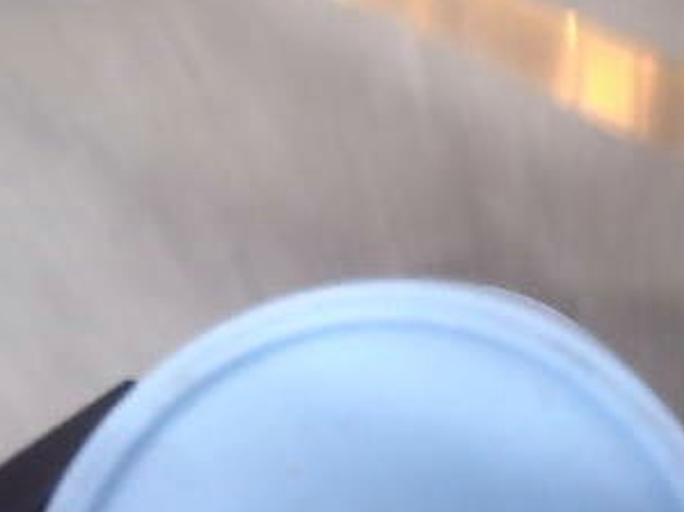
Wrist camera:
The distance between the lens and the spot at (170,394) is 9 centimeters.
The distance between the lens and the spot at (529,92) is 23 centimeters.
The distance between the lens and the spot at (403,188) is 23 centimeters.
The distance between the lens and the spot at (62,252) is 25 centimeters.
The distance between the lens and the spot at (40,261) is 25 centimeters.
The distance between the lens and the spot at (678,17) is 22 centimeters.
